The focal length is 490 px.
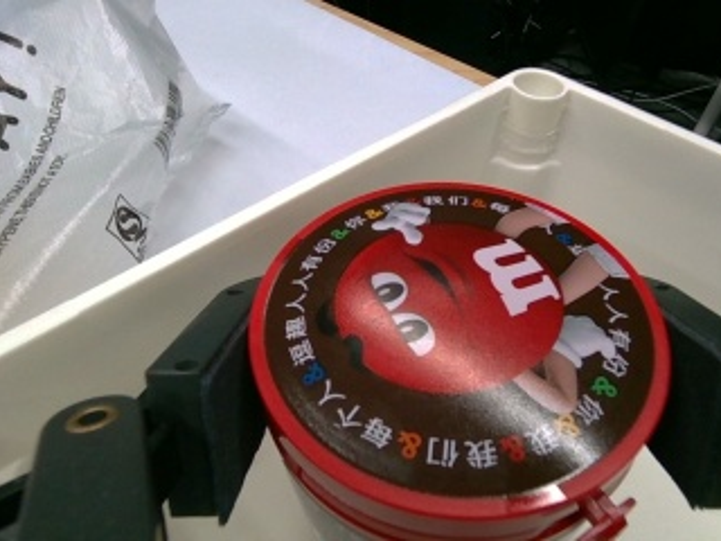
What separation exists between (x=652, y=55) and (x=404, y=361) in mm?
1952

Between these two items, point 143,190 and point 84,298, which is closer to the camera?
point 84,298

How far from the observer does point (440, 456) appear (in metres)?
0.062

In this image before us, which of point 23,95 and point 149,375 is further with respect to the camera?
point 23,95

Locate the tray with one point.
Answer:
(262, 264)

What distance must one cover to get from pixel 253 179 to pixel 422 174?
131 mm

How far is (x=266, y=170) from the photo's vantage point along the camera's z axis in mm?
254

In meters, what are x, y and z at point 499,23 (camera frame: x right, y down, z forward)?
(0.423, -0.750, 1.453)

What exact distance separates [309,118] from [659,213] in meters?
0.199

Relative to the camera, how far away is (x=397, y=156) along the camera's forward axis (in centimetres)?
13.0

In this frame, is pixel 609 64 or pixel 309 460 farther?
pixel 609 64

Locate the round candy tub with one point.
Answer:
(460, 361)

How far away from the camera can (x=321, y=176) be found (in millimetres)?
118

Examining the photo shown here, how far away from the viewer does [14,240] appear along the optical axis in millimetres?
147

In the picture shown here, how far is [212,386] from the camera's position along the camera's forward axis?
0.070 metres

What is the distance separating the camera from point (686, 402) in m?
0.071

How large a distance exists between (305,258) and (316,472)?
3.6cm

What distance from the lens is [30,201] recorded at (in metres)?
0.157

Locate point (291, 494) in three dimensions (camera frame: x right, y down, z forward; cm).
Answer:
(-2.0, 6.6, 14.5)
